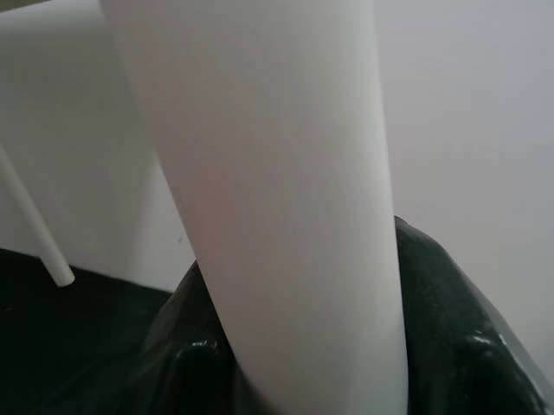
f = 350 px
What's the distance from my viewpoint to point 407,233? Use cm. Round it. 7
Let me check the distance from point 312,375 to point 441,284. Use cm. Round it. 3
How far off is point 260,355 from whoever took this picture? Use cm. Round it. 6
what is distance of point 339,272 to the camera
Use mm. 55
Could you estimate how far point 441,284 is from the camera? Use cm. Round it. 6
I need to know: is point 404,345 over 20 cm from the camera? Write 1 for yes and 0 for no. 0
